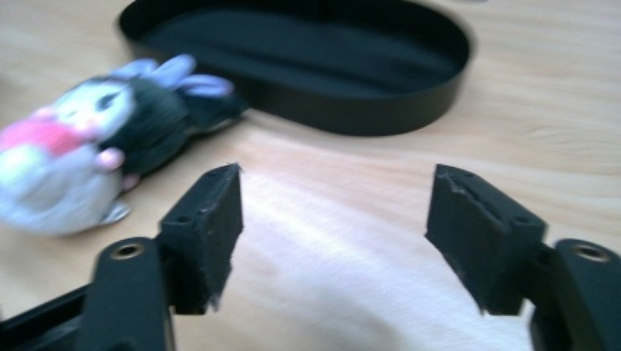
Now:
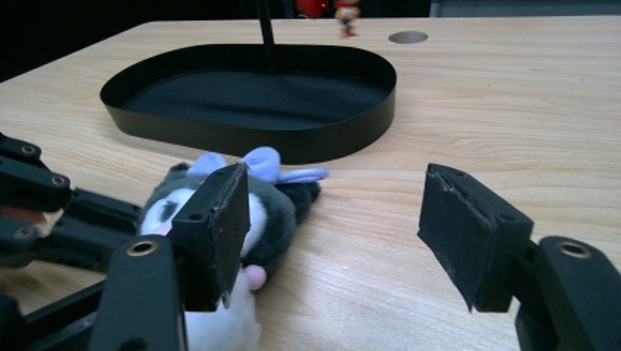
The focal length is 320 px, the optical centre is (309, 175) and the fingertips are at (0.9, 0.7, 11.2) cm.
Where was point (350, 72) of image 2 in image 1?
[412, 29]
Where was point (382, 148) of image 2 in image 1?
[450, 128]
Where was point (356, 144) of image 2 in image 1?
[416, 121]
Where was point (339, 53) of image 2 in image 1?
[401, 7]
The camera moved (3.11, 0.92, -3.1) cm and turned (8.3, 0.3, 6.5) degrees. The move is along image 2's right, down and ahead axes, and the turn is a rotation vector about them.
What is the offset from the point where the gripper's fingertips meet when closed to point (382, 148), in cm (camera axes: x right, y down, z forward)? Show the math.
Same point in image 1: (450, 128)
Lens distortion: small
Without the rotation = (450, 128) rotated by (-8.3, -0.3, -6.5) degrees = (443, 159)
Parallax in x = 443 - 382 = 61 px
Pixels from centre = 443 - 309 = 134 px
Depth = (focal length * move right - pixels from centre * move ahead) / parallax = (320 * 3.11 - 134 * (-3.1)) / 61 = (995.2 - (-415.4)) / 61 = 1410.6 / 61 = 23.1 cm
Right of the camera = (x - centre x) * depth / focal length = (382 - 309) * 23.1 / 320 = 5.3 cm
Down from the camera = (y - centre y) * depth / focal length = (148 - 175) * 23.1 / 320 = -1.9 cm
From the fingertips = (right, down, depth) - fingertips = (5.3, -1.9, 23.1) - (0.9, 0.7, 11.2) = (4.4, -2.6, 11.9) cm
Between the fingers? no
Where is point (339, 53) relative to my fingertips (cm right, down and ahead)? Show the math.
Same point in image 1: (401, 7)
Lens distortion: small
Without the rotation = (401, 7) rotated by (-8.3, -0.3, -6.5) degrees = (378, 54)
Parallax in x = 378 - 339 = 39 px
Pixels from centre = 378 - 309 = 69 px
Depth = (focal length * move right - pixels from centre * move ahead) / parallax = (320 * 3.11 - 69 * (-3.1)) / 39 = (995.2 - (-213.9)) / 39 = 1209.1 / 39 = 31.0 cm
Right of the camera = (x - centre x) * depth / focal length = (339 - 309) * 31.0 / 320 = 2.9 cm
Down from the camera = (y - centre y) * depth / focal length = (53 - 175) * 31.0 / 320 = -11.8 cm
From the fingertips = (right, down, depth) - fingertips = (2.9, -11.8, 31.0) - (0.9, 0.7, 11.2) = (2.0, -12.5, 19.8) cm
Between the fingers? no
